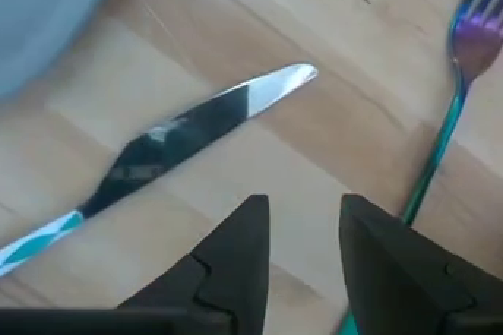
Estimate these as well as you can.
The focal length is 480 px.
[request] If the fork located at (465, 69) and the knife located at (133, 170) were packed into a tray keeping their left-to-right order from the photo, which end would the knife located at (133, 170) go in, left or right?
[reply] left
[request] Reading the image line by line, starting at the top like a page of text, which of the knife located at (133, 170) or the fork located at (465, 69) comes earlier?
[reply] the fork
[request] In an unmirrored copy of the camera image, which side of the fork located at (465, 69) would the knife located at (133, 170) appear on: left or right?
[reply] left
